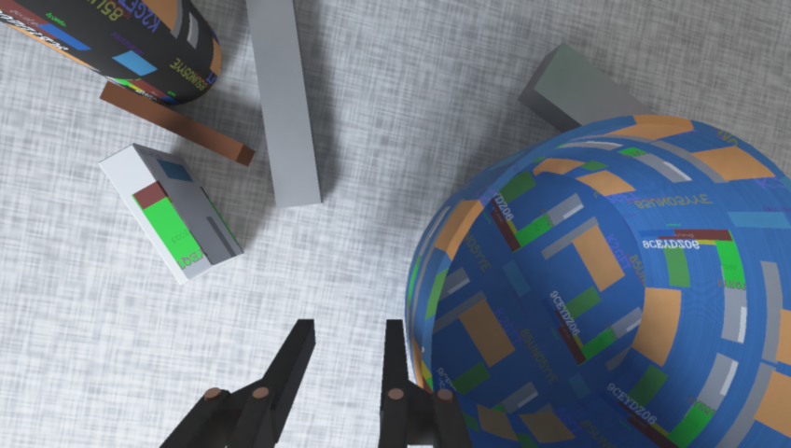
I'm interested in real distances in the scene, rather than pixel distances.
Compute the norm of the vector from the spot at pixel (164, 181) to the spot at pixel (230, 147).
~34 millimeters

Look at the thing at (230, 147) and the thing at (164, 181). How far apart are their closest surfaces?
~10 millimeters

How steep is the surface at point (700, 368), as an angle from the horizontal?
~86°

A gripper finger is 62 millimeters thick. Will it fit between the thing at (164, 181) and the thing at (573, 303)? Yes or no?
yes

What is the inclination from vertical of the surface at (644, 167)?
~4°

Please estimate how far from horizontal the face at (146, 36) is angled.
~90°

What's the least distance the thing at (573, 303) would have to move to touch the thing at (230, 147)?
~101 millimeters

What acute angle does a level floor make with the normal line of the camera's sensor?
~83°

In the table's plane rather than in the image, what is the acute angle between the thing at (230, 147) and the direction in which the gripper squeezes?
~25°

